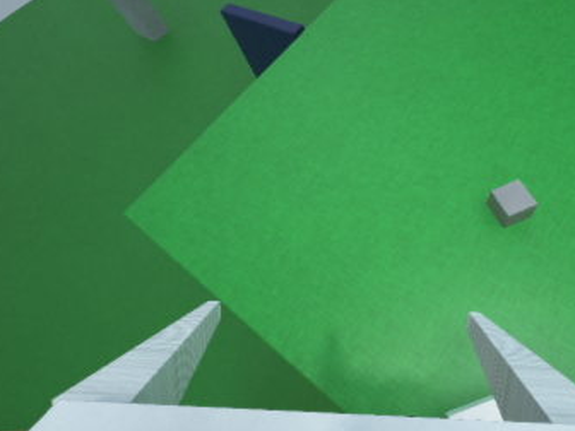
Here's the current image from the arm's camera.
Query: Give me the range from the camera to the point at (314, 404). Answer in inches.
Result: around 44.6 inches
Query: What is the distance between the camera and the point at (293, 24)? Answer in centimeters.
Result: around 131.6 centimeters
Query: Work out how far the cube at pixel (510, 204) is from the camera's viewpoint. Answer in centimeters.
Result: around 31.8 centimeters
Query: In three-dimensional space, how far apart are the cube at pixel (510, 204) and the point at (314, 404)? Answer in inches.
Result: around 39.6 inches
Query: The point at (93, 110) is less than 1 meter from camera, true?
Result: no
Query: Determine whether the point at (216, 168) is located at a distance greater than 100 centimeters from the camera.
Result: no
